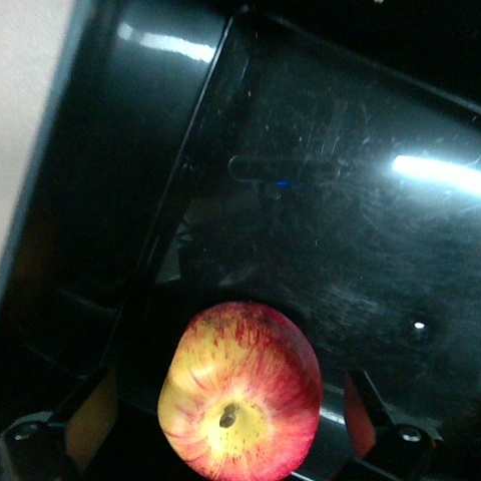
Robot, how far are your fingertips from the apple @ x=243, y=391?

about 2.1 cm

